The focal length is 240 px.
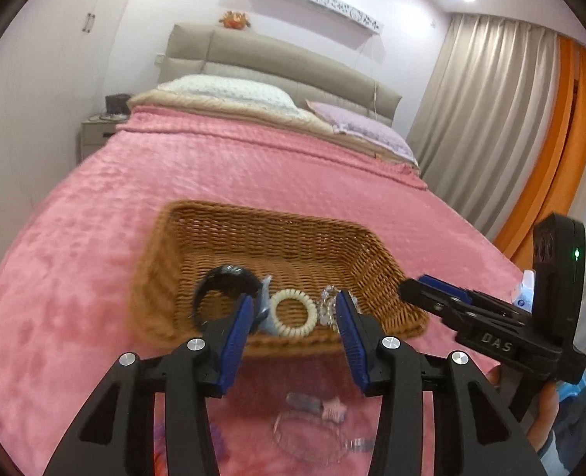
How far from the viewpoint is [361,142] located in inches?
48.28

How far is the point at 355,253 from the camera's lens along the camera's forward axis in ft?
1.130

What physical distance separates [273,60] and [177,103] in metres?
0.864

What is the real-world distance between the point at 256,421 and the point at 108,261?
0.235m

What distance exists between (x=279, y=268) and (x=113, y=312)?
0.203m

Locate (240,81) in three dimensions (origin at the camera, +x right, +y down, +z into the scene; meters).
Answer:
(-0.271, -0.804, 1.016)

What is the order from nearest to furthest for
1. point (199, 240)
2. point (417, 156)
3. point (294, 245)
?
point (199, 240) → point (294, 245) → point (417, 156)

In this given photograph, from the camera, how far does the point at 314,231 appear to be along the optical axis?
1.067 feet

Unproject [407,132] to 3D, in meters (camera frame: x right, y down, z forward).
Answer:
(1.207, -1.117, 2.133)

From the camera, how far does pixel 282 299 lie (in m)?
0.242

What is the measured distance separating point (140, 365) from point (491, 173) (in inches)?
83.71

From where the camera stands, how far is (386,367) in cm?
7.0

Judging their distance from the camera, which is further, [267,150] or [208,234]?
[267,150]

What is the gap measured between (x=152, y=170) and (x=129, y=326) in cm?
37.9

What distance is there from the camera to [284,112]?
1.048 meters

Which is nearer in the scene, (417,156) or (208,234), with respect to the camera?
(208,234)

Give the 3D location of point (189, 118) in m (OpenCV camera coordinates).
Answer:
(-0.427, -0.494, 0.828)

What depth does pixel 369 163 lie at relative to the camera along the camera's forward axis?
1195 mm

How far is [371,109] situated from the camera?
1705 mm

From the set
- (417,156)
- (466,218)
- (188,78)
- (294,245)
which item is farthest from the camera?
(417,156)

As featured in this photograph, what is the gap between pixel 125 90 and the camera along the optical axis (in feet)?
3.905

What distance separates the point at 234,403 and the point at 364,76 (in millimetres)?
2100
